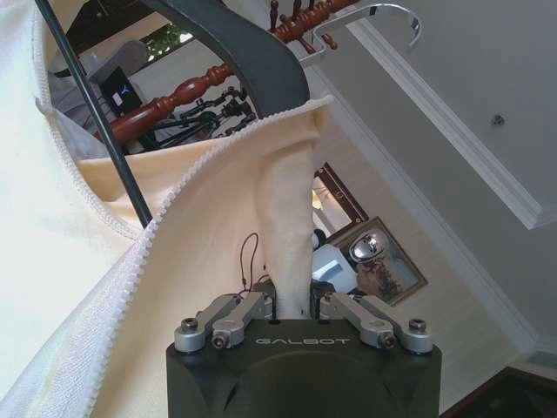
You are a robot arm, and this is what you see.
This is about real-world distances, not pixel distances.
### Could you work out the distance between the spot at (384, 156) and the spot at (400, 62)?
About 1.09 m

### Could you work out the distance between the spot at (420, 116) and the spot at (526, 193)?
About 0.96 m

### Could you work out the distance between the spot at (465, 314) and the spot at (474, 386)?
About 0.61 m

